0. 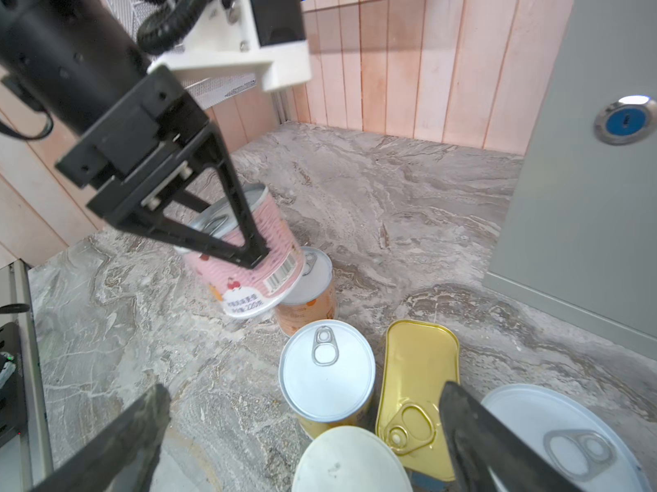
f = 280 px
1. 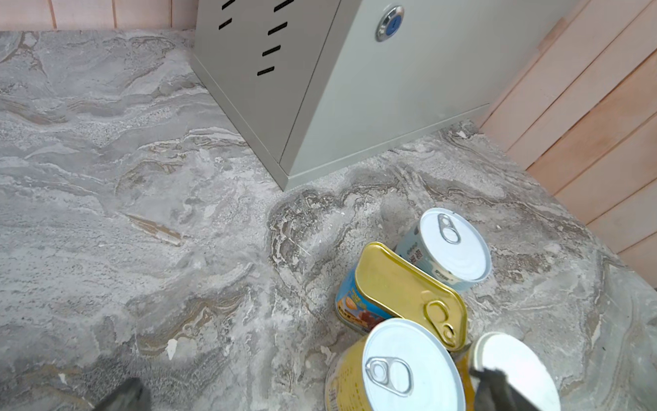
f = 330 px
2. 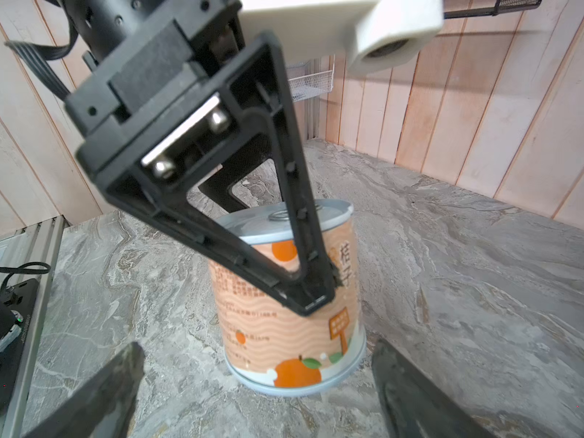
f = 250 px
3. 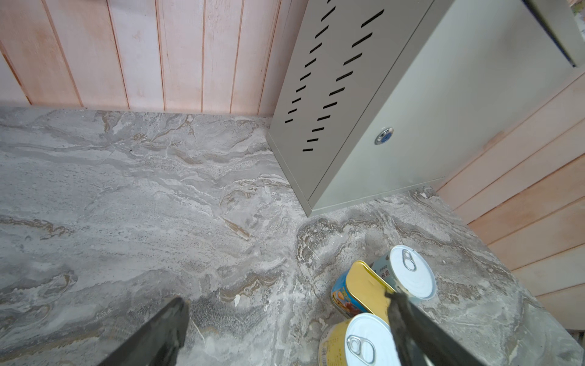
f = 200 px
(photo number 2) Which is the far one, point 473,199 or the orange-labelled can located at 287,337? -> Point 473,199
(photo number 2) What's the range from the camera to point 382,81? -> ~23.8 inches
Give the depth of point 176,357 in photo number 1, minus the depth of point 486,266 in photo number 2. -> -5.3 inches
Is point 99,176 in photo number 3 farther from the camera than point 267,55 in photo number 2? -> Yes
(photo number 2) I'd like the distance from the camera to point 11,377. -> ~9.0 inches
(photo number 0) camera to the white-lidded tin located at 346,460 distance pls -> ~6.3 inches
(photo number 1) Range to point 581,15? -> ~22.5 inches
